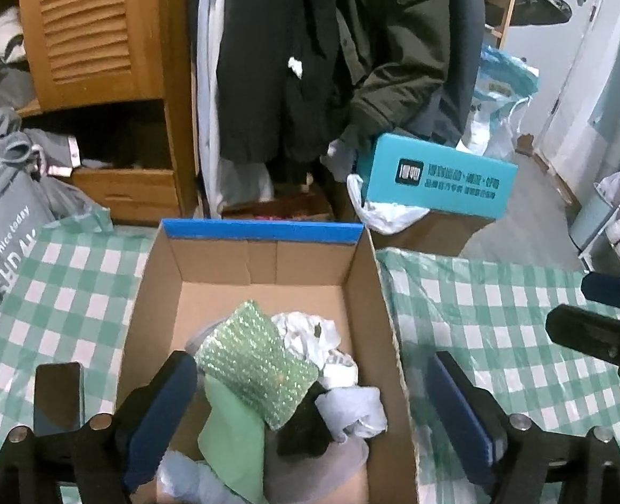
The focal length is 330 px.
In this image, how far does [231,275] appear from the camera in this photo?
1.306ft

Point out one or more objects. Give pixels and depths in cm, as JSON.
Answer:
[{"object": "phone", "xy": [57, 396], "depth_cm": 27.5}, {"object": "cardboard box", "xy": [368, 279], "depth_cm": 33.1}, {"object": "teal carton", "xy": [437, 183], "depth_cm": 60.2}]

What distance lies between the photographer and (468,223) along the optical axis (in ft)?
2.298

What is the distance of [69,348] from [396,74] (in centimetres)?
66.8

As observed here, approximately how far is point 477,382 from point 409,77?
500 mm

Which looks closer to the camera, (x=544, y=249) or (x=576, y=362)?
(x=576, y=362)

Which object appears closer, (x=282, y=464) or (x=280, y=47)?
(x=282, y=464)

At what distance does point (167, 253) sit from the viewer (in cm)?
34.7

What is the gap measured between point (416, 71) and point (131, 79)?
22.66 inches

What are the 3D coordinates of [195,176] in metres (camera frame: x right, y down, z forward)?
(-0.322, -0.214, 0.863)

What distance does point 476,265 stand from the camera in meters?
0.463

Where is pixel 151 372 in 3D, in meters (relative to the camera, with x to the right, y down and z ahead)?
(-0.157, 0.119, 0.281)

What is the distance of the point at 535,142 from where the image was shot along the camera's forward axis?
5.260 ft

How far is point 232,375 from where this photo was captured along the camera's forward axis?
0.887ft

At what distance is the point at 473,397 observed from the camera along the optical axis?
7.9cm

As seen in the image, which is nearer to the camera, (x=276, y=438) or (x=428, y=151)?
(x=276, y=438)

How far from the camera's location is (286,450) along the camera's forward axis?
0.233 m

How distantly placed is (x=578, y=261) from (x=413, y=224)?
1.083 metres
